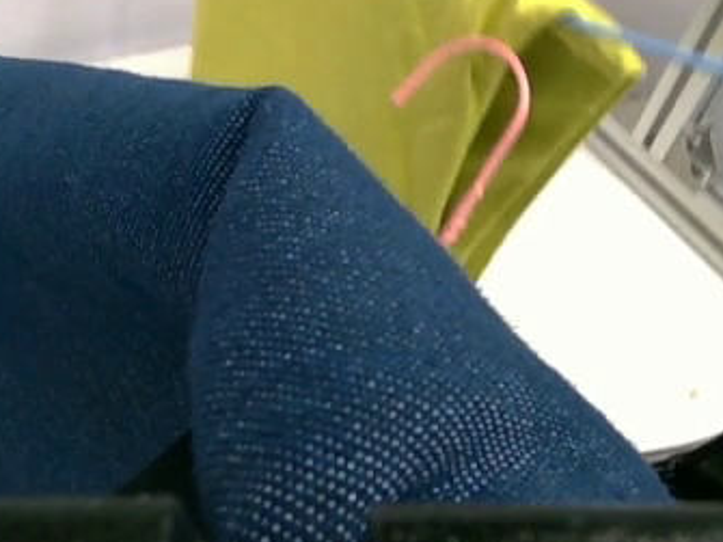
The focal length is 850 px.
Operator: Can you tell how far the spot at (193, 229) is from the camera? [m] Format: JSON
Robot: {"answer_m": 0.115}
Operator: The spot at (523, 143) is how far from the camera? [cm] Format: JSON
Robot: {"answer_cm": 41.8}
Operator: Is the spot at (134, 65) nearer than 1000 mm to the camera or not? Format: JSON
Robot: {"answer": true}
